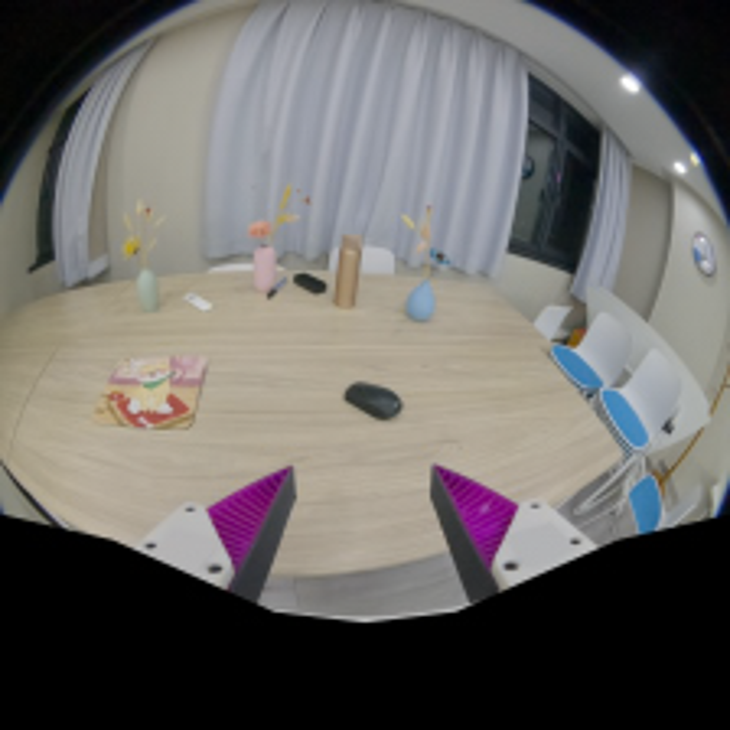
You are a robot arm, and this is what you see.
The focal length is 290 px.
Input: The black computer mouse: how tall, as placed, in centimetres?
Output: It stands 3.4 cm high.
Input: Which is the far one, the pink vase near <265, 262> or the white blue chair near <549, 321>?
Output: The white blue chair is the farther one.
